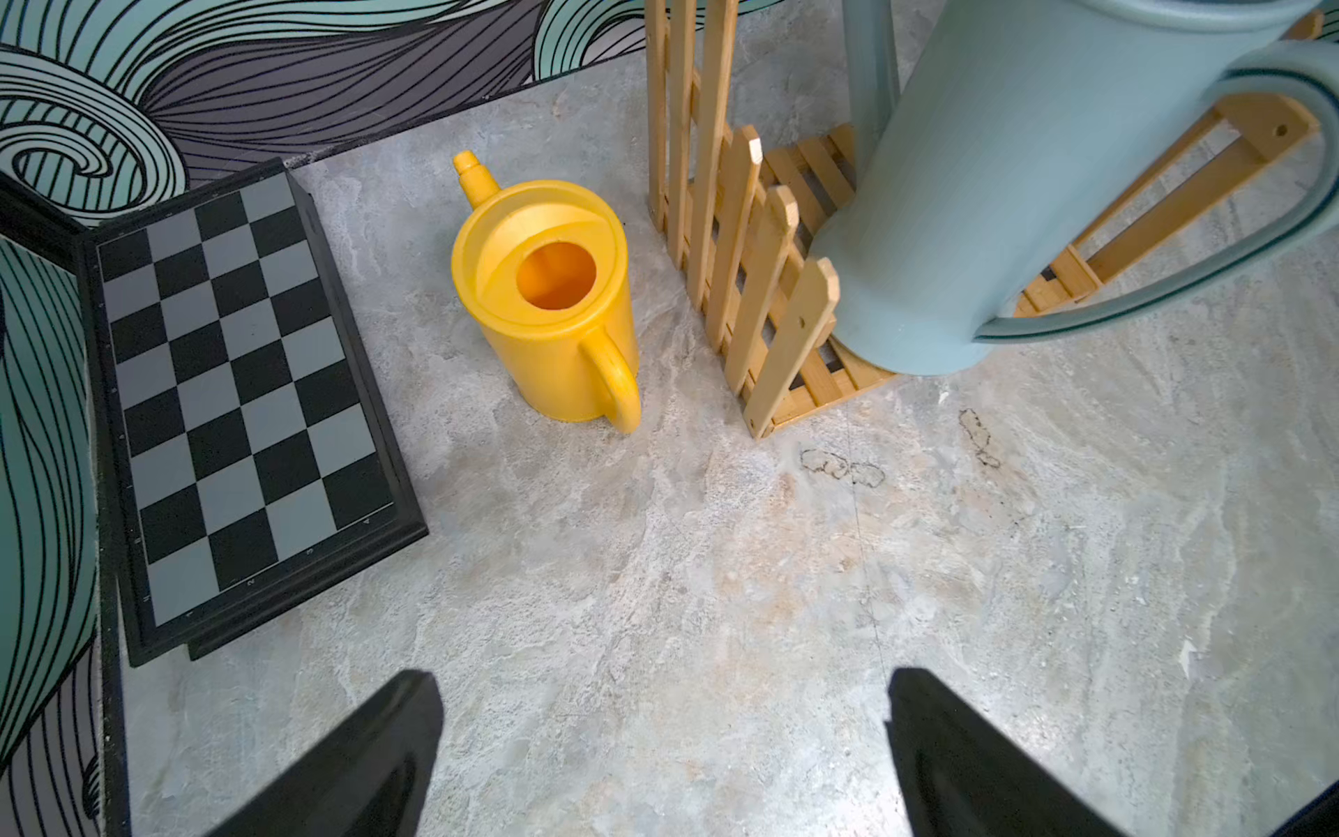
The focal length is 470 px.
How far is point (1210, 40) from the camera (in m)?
0.157
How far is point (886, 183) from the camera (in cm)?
26.1
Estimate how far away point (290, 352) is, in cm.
32.5
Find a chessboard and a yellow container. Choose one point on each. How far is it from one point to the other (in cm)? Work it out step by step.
Chessboard: at (262, 492), depth ≈ 29.4 cm
Yellow container: at (541, 245), depth ≈ 25.4 cm
Offset in the image plane ≈ 22.7 cm
Depth offset = 29.4 - 25.4 = 4.0 cm
Distance = √(offset in the image plane² + depth offset²) = √(22.7² + 4.0²) = 23.0 cm
